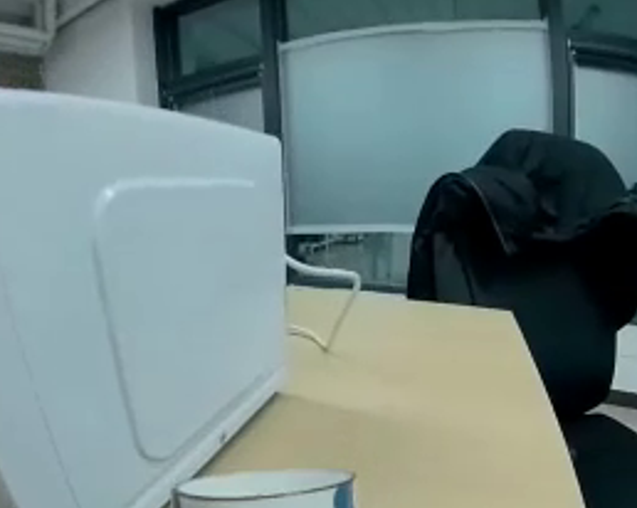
Q1. depth of the point at (260, 168)
Tell me briefly.
A1. About 32.2 cm from the camera.

Q2. In this picture, how far from the camera is the black office chair at (554, 307)? Answer in a sentence.
A2. That's 86.1 cm.

Q3. Give a pixel on the microwave, and its distance along the optical axis in cm.
A3. (85, 307), 15.5 cm

